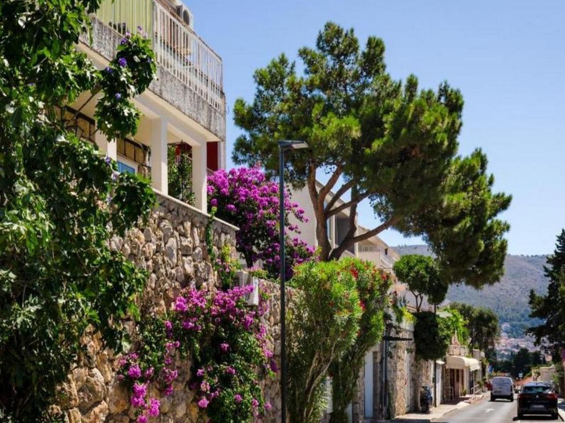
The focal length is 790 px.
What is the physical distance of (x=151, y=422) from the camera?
529 inches

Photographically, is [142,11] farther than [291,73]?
No

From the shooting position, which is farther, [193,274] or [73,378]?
[193,274]

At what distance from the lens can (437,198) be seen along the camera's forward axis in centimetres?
2928

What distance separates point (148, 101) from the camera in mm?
15191

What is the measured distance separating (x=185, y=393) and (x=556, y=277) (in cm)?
6871

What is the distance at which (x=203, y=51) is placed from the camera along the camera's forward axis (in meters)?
18.1

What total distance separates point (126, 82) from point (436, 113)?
2081 centimetres

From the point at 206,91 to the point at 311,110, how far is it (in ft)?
42.2

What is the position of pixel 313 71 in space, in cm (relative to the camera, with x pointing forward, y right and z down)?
(3238, 124, -571)

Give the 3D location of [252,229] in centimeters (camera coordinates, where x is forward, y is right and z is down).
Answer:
(2605, -99, 61)

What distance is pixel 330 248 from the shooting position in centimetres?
3294

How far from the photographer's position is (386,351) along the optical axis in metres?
35.2

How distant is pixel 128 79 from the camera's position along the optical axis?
10.1 m

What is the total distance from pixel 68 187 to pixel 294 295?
12.8 metres

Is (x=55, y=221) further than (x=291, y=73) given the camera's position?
No

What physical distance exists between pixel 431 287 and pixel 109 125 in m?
34.3

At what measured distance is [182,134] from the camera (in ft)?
56.1

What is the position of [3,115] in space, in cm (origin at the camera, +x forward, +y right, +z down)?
(780, -276, -95)

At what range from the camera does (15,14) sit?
737cm

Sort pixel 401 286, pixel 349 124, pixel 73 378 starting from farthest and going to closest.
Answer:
pixel 401 286, pixel 349 124, pixel 73 378

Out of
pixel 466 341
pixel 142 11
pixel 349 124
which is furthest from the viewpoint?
pixel 466 341

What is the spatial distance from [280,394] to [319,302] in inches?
102
